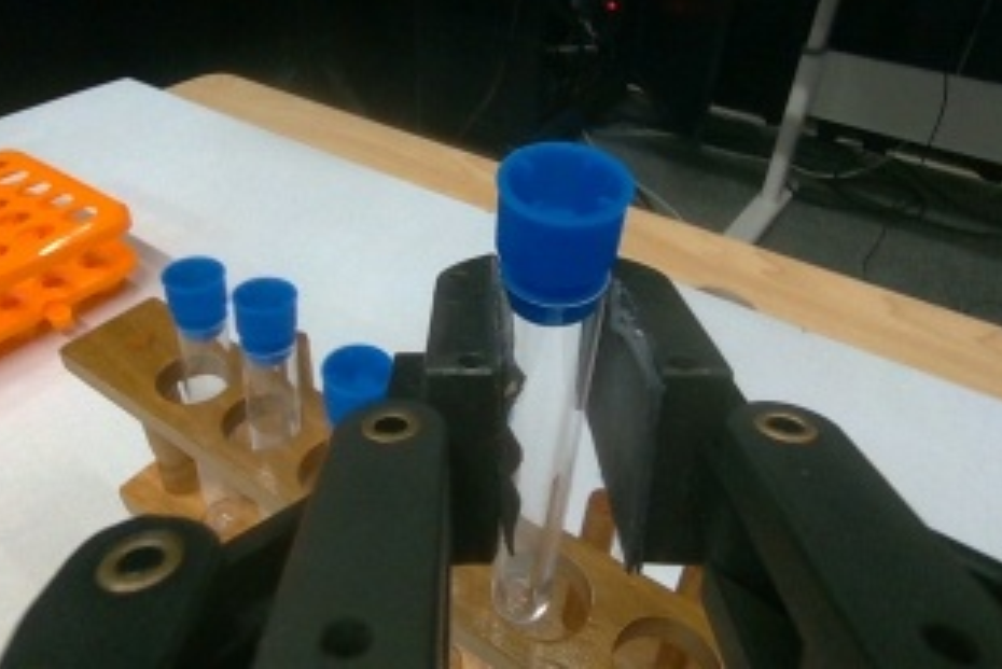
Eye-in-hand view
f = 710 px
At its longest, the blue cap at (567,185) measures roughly two centimetres.
